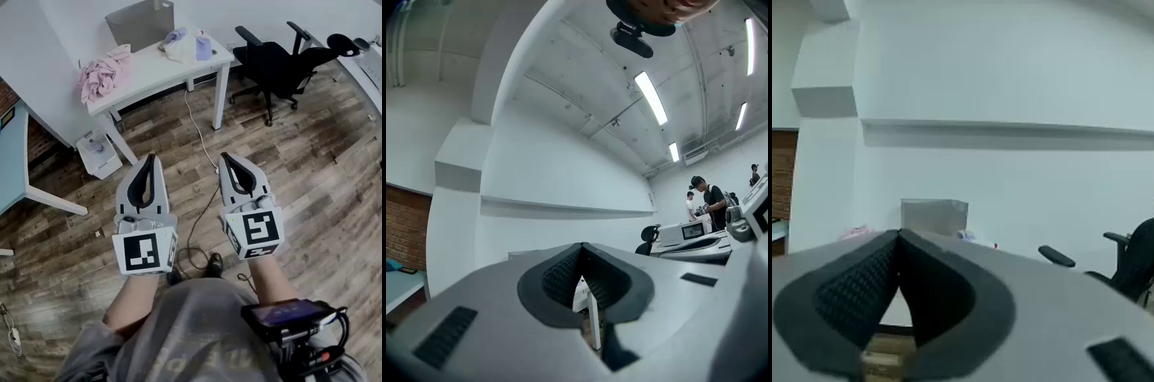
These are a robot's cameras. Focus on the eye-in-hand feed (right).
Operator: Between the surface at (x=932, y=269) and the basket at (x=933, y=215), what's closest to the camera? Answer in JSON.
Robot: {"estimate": "surface at (x=932, y=269)"}
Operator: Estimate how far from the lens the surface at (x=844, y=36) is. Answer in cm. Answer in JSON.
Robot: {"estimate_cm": 79.4}
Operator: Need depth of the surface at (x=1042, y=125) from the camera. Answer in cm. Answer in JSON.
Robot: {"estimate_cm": 134.1}
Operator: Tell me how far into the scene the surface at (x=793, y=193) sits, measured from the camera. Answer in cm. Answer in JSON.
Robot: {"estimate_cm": 91.4}
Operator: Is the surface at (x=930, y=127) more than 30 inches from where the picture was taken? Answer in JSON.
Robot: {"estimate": true}
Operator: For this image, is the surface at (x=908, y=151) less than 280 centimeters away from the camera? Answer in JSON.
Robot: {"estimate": true}
